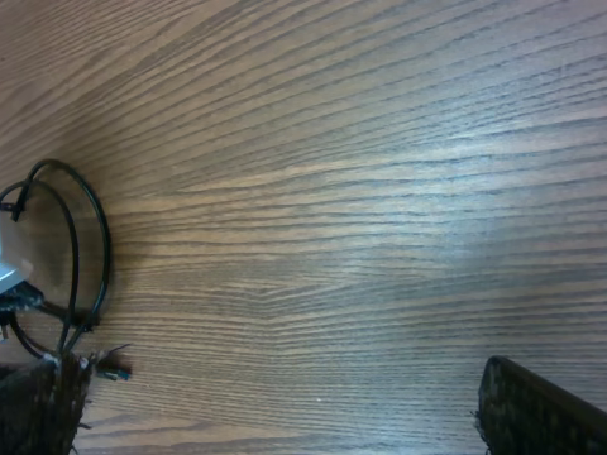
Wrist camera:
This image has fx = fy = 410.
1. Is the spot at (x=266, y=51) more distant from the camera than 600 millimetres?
nope
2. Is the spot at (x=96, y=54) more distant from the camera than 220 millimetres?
yep
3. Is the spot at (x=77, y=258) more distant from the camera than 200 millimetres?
yep
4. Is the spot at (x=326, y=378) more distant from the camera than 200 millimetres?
yep
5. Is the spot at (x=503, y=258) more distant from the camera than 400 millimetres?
nope
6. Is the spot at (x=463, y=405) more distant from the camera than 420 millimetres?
nope
